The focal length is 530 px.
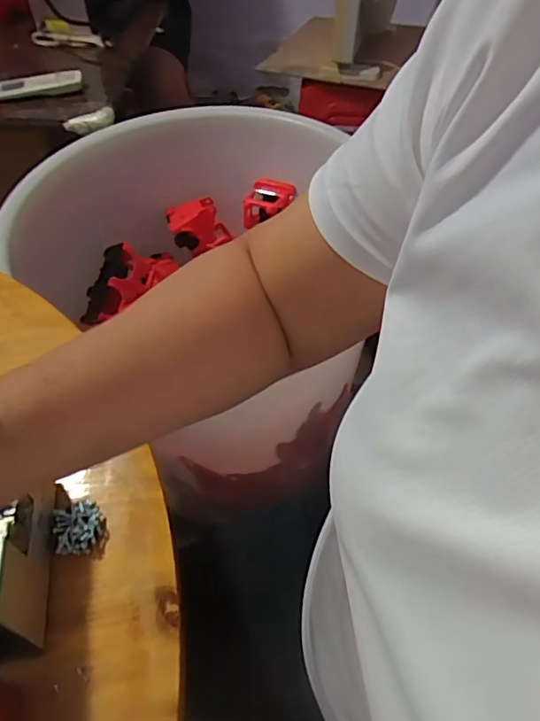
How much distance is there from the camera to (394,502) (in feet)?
0.62

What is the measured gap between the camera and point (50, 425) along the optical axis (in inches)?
7.15

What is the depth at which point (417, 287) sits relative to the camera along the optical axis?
19.6 cm

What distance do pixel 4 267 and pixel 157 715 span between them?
1.921ft

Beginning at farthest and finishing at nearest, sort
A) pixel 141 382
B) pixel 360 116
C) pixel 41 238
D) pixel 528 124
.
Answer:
pixel 360 116 > pixel 41 238 > pixel 141 382 > pixel 528 124

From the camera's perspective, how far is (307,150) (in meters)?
0.95

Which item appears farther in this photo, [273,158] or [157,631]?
[273,158]

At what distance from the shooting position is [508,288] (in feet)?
0.52

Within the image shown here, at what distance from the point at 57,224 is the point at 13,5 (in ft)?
1.96

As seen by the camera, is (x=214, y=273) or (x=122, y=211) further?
(x=122, y=211)

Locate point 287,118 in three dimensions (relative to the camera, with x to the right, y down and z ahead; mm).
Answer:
(30, -425, 927)

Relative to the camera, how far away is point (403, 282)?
20.3 cm

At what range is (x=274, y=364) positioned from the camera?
0.31m

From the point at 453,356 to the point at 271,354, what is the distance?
14.2cm

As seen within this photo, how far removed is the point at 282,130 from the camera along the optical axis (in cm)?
91.6

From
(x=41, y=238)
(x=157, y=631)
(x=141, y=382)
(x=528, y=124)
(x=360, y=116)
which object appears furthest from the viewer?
(x=360, y=116)

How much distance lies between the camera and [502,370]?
0.534 feet

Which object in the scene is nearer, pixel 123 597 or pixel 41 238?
pixel 123 597

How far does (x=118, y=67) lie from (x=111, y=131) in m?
0.32

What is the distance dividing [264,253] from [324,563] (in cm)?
22.0

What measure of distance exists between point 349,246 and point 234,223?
2.909ft

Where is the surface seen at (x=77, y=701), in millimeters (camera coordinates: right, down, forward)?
(-115, 203, 315)

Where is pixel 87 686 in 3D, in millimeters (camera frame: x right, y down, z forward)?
(-111, 197, 320)
